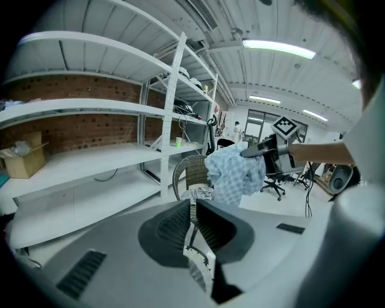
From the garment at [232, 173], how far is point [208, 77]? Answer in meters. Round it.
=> 1.8 m
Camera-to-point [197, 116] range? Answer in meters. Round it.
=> 1.2 m
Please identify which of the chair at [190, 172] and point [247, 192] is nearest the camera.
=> Point [247, 192]
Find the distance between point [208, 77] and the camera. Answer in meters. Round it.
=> 1.3 m
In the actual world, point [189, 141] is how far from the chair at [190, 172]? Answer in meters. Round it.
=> 1.1 m
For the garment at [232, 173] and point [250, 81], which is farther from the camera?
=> Point [250, 81]
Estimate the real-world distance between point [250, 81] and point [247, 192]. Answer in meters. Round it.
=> 3.9 m
